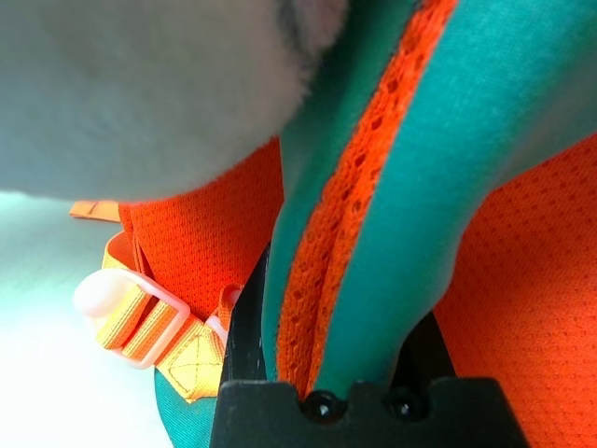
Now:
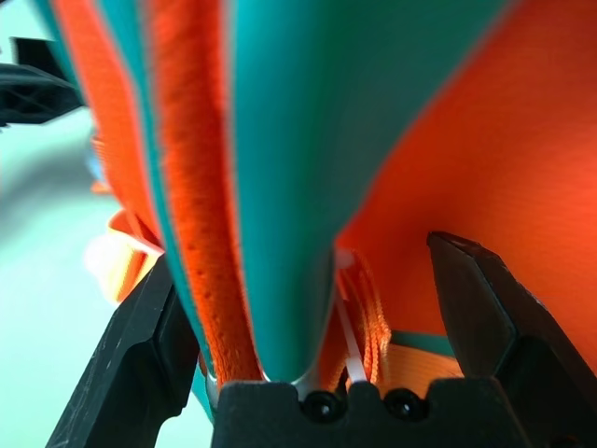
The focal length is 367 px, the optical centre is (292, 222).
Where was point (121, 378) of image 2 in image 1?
on the gripper
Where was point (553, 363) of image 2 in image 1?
on the gripper
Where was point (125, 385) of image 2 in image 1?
on the gripper
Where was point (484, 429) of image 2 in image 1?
on the gripper
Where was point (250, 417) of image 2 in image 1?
on the gripper
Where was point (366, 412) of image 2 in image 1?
on the gripper
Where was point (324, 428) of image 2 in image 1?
on the gripper
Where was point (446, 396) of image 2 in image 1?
on the gripper
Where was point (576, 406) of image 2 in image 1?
on the gripper
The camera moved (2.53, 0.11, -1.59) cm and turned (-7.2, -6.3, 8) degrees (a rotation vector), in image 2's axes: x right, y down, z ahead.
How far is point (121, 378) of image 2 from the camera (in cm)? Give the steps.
In image 1: it moves with the camera, so can't triangulate
Estimated depth: about 7.4 cm
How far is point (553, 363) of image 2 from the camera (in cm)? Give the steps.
In image 1: it moves with the camera, so can't triangulate
Estimated depth: about 6.8 cm
